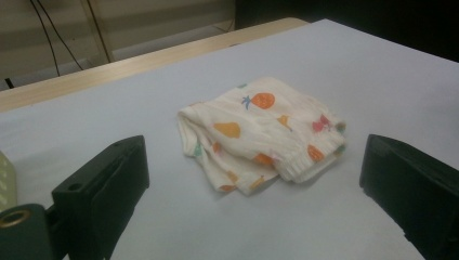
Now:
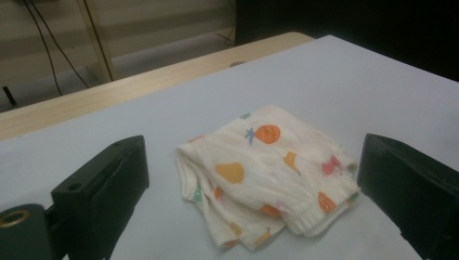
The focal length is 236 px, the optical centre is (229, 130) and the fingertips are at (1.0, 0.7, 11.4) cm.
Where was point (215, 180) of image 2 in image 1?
[214, 136]
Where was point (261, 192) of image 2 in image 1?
[256, 144]
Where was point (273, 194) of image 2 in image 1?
[266, 145]
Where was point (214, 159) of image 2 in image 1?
[213, 119]
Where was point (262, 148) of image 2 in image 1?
[257, 112]
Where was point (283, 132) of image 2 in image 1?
[277, 99]
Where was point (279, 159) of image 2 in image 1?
[273, 119]
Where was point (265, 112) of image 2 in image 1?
[261, 82]
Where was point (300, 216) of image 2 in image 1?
[291, 162]
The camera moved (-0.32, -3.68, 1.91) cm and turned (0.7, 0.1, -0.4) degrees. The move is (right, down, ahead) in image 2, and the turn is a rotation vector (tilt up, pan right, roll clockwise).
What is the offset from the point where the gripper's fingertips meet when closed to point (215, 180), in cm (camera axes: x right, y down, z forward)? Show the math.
Same point in image 1: (214, 136)
Lens distortion: small
With the camera's turn undone = (214, 136) rotated by (-0.7, -0.1, 0.4) degrees = (214, 139)
Parallax in y = 139 - 180 = -41 px
Pixels from centre = 139 - 130 = 9 px
Depth = (focal length * move down - pixels from centre * move ahead) / parallax = (236 * (-3.68) - 9 * 1.91) / (-41) = (-868.48 - 17.19) / (-41) = -885.67 / (-41) = 21.6 cm
Right of the camera = (x - centre x) * depth / focal length = (215 - 229) * 21.6 / 236 = -1.3 cm
Down from the camera = (y - centre y) * depth / focal length = (180 - 130) * 21.6 / 236 = 4.6 cm
From the fingertips = (right, down, depth) - fingertips = (-1.3, 4.6, 21.6) - (1.0, 0.7, 11.4) = (-2.3, 3.9, 10.2) cm
Between the fingers? no
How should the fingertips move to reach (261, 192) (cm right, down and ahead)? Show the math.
Same point in image 1: (256, 144)
Lens distortion: small
With the camera's turn undone = (256, 144) rotated by (-0.7, -0.1, 0.4) degrees = (255, 147)
Parallax in y = 147 - 192 = -45 px
Pixels from centre = 147 - 130 = 17 px
Depth = (focal length * move down - pixels from centre * move ahead) / parallax = (236 * (-3.68) - 17 * 1.91) / (-45) = (-868.48 - 32.47) / (-45) = -900.95 / (-45) = 20.0 cm
Right of the camera = (x - centre x) * depth / focal length = (261 - 229) * 20.0 / 236 = 2.7 cm
Down from the camera = (y - centre y) * depth / focal length = (192 - 130) * 20.0 / 236 = 5.3 cm
From the fingertips = (right, down, depth) - fingertips = (2.7, 5.3, 20.0) - (1.0, 0.7, 11.4) = (1.7, 4.6, 8.6) cm
Between the fingers? no
